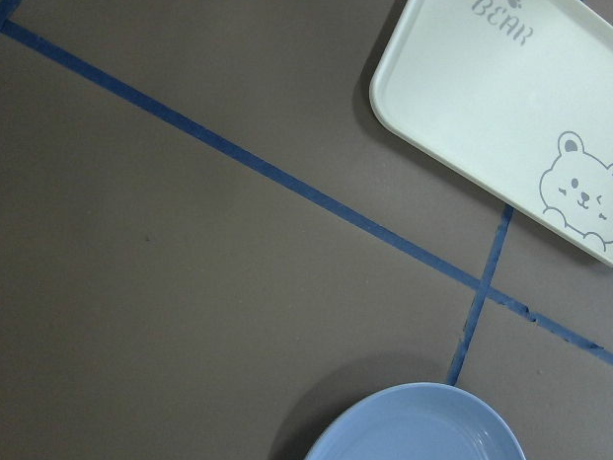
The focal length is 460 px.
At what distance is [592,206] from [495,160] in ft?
0.371

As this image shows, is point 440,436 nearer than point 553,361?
Yes

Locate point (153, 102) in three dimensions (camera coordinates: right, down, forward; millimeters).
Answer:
(-104, -87, 314)

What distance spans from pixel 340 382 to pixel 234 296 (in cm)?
9.9

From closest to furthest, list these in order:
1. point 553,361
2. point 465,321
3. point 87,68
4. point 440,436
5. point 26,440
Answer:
1. point 26,440
2. point 87,68
3. point 440,436
4. point 465,321
5. point 553,361

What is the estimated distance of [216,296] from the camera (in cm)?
31.1

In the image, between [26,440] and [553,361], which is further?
[553,361]

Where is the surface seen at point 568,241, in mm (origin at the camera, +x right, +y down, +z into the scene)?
(233, 10, 410)

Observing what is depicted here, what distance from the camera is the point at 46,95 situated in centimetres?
29.4

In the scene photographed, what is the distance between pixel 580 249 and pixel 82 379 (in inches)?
16.37

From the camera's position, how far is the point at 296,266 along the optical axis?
33.1 centimetres

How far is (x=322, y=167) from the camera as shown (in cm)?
34.7

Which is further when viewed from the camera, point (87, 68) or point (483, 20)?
point (483, 20)

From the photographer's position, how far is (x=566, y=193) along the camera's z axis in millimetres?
414

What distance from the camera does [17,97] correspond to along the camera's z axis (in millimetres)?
289

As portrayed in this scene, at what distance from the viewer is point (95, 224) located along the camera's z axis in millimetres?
293

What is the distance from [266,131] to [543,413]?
326 millimetres

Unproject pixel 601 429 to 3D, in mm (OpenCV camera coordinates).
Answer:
(262, 178, 404)

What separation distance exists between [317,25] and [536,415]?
36.6 cm

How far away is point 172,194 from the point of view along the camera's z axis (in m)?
0.311

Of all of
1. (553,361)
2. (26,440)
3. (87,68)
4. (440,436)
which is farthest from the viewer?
(553,361)

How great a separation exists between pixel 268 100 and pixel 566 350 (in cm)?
33.0

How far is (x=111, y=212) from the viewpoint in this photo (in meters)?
0.298
